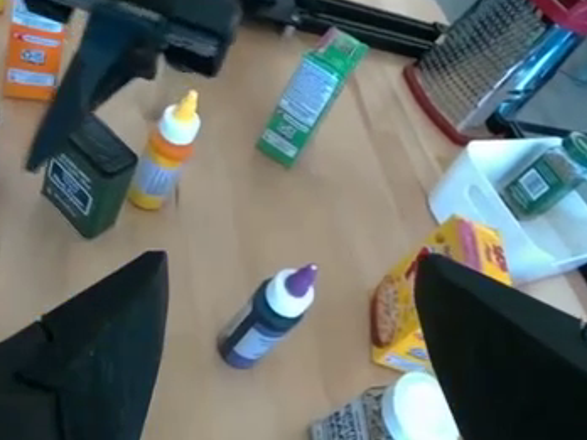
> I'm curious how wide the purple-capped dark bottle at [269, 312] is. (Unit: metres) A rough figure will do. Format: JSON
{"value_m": 0.03}
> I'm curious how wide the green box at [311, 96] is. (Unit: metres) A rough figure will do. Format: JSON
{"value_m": 0.04}
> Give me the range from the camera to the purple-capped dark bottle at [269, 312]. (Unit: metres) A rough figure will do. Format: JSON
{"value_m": 0.34}
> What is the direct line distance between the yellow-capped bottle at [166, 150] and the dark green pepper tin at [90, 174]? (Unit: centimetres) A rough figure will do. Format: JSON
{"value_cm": 6}
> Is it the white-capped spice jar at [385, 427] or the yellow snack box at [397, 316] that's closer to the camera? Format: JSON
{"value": "white-capped spice jar"}
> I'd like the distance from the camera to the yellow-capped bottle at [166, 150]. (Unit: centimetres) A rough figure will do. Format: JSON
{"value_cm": 40}
